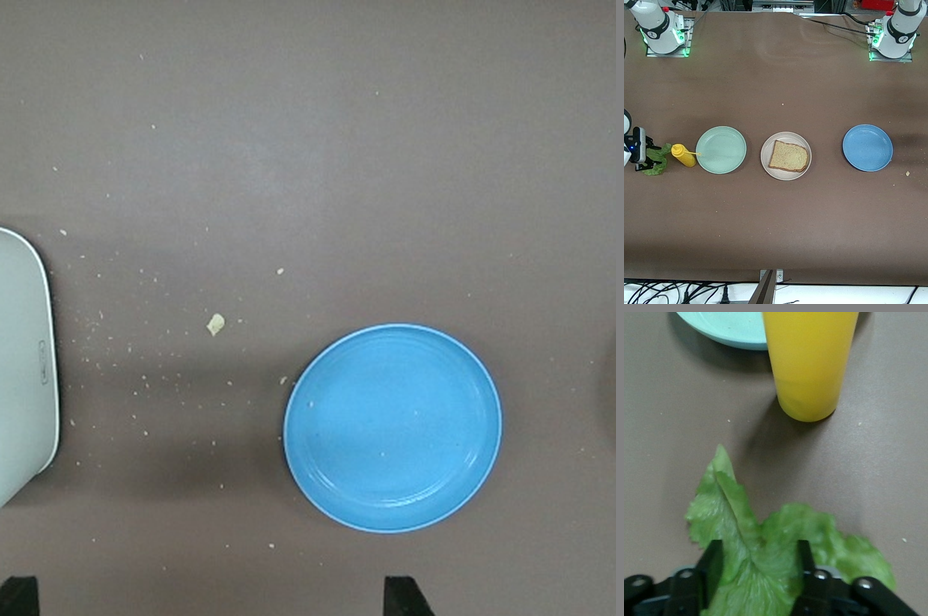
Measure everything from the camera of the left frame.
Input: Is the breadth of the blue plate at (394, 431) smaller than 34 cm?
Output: Yes
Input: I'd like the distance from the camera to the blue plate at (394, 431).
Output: Around 0.551 m
